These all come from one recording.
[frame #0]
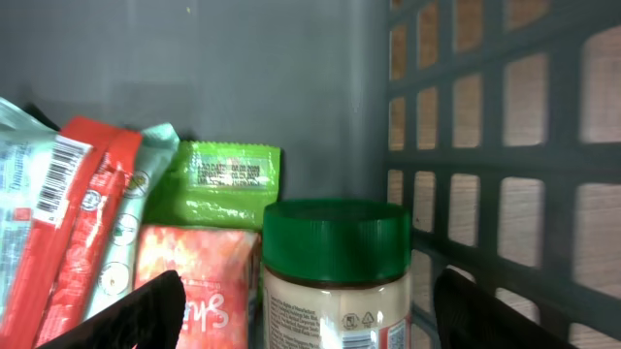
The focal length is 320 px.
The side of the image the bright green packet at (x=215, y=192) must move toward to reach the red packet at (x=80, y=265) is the left.
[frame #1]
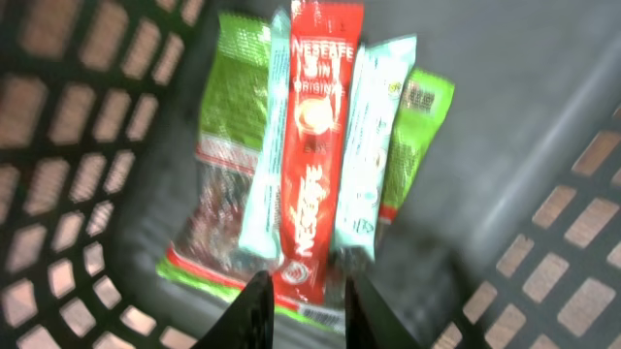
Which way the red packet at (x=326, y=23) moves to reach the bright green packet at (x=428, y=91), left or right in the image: right.
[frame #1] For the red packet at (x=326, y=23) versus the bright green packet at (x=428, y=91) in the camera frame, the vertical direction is up.
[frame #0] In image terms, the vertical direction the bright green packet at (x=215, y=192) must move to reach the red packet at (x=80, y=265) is down.
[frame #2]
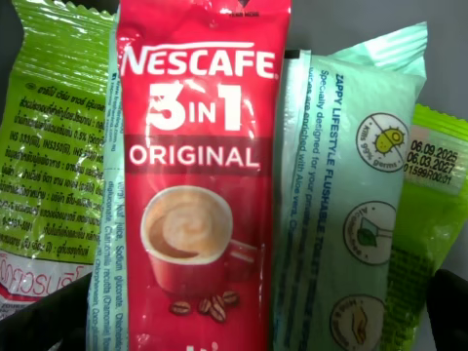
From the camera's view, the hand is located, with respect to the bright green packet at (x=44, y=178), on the right.
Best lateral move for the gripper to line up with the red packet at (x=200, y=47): left.
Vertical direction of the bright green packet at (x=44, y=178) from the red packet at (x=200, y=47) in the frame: down
